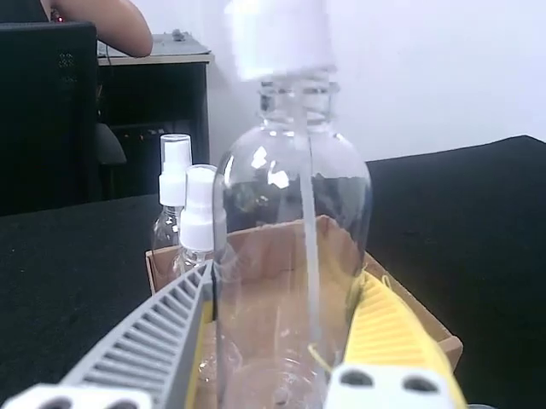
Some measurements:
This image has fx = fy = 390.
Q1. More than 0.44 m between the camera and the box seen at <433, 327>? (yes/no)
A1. No.

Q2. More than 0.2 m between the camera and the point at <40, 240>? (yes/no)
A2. Yes.

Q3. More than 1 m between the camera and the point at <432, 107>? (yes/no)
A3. No.

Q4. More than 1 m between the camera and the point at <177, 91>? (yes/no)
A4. Yes.

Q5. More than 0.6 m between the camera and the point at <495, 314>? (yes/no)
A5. No.

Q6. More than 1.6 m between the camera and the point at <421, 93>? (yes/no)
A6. No.

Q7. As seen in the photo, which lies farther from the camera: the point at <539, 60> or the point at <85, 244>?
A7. Farther: the point at <539, 60>

